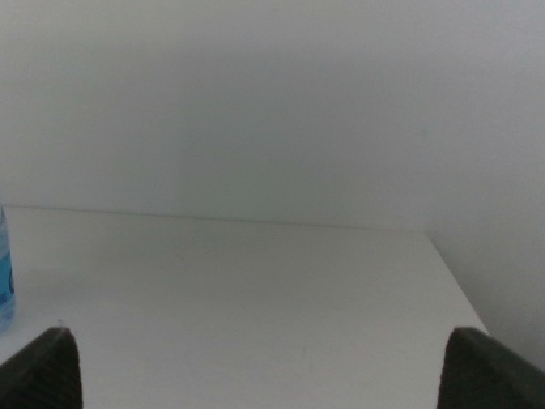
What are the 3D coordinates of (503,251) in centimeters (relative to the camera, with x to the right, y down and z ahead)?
(25.8, 5.3, 68.8)

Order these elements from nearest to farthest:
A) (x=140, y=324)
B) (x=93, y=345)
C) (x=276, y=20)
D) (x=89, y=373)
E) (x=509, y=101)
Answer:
(x=89, y=373) < (x=93, y=345) < (x=140, y=324) < (x=276, y=20) < (x=509, y=101)

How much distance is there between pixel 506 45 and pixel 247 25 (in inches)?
9.80

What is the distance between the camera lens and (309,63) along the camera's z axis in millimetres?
590

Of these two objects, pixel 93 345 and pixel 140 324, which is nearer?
pixel 93 345

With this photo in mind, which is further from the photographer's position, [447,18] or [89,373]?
[447,18]

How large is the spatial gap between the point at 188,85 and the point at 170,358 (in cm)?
28.9

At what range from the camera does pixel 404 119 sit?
0.619m

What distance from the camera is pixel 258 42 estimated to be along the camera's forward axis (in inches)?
22.80

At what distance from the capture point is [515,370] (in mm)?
99

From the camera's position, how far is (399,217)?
0.665 meters

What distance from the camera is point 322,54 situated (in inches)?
23.12

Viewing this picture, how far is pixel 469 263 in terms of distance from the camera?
2.273ft

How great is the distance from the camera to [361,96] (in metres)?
0.607

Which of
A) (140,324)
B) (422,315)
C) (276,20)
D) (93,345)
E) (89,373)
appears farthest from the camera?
(276,20)

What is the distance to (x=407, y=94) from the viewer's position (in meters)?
0.609

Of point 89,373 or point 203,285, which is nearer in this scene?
point 89,373

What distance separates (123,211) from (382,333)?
316mm

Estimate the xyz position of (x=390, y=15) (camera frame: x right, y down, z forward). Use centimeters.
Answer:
(11.0, -17.9, 57.6)

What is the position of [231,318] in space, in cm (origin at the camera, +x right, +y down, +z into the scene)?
(-3.3, 9.2, 47.6)

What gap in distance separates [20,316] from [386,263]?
34.5 cm

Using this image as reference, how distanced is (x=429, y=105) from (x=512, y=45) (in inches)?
3.61

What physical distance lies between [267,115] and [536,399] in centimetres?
53.5
